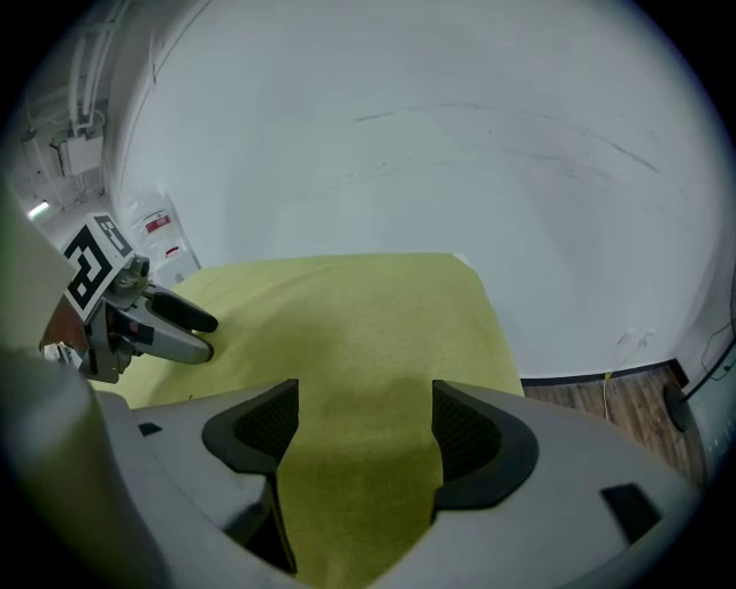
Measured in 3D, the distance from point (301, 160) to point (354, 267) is 40 cm.
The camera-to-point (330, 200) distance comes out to 46 cm.
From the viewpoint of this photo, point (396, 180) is 39 cm away.
